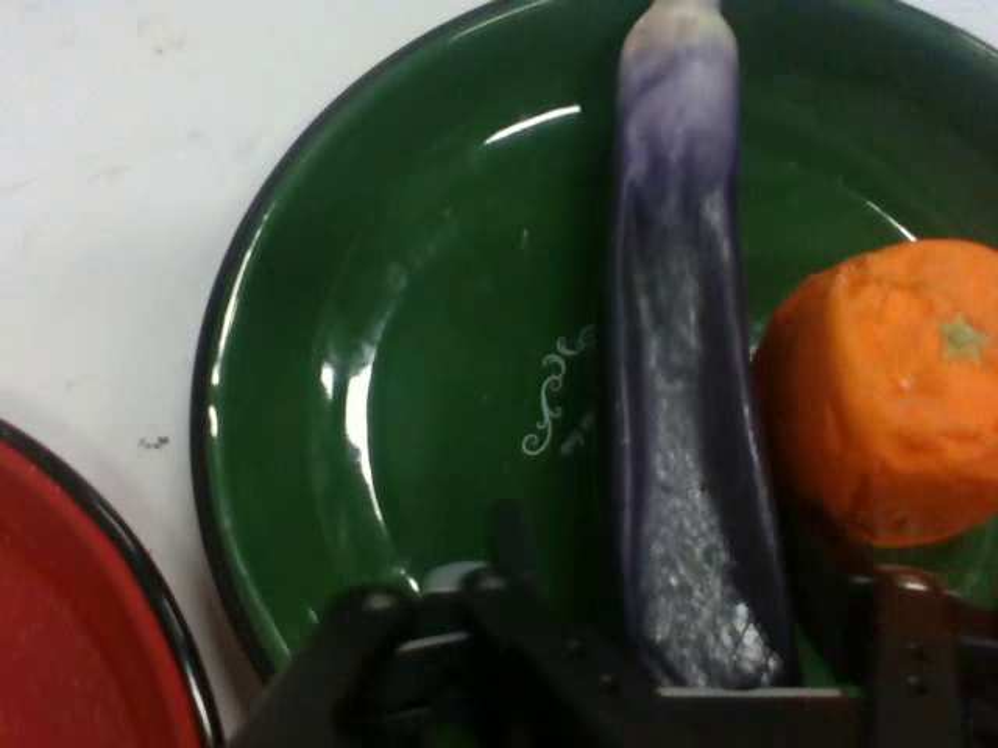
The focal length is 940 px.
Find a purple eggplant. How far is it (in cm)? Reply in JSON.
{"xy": [694, 510], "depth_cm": 19.1}
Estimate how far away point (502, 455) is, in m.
0.231
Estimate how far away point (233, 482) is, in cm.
20.9
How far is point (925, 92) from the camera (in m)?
0.241
